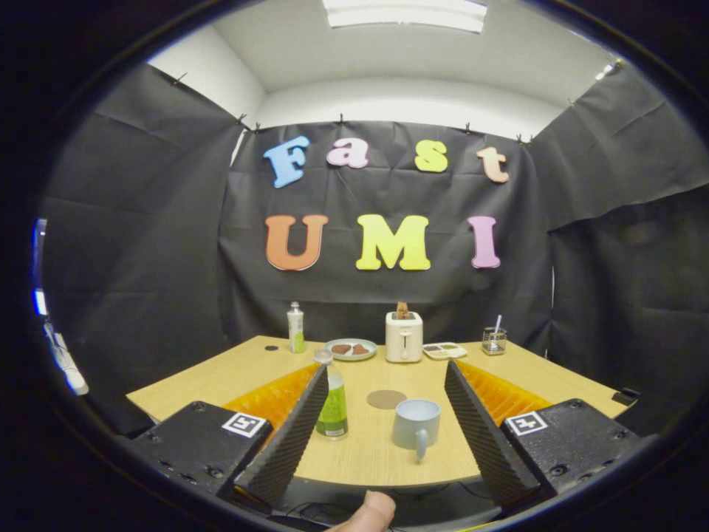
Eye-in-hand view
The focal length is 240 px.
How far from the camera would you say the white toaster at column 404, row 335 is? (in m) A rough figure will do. 0.72 m
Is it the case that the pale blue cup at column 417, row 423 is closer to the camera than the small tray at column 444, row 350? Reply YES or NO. YES
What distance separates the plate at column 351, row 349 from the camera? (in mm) 838 mm
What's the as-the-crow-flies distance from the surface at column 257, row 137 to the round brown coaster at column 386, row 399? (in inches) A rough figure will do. 64 in
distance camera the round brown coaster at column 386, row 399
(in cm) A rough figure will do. 46 cm
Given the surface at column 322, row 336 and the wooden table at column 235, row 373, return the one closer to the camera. the wooden table at column 235, row 373
